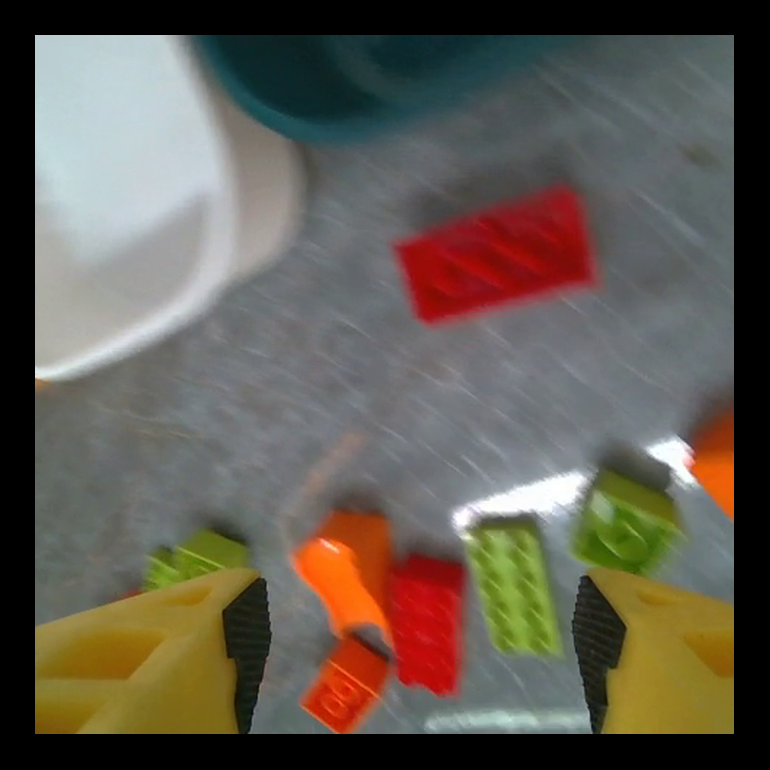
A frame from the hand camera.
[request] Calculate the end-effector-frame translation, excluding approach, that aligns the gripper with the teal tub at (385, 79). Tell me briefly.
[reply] Just 0 inches left and 3 inches up.
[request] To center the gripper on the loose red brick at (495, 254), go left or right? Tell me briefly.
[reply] Confirmed: right.
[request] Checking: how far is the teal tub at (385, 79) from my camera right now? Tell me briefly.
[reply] That's 8 inches.
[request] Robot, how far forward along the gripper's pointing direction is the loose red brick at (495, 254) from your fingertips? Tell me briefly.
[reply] I'd say 5 inches.
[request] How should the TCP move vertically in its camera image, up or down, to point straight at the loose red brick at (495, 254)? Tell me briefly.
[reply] Up, in its own frame.
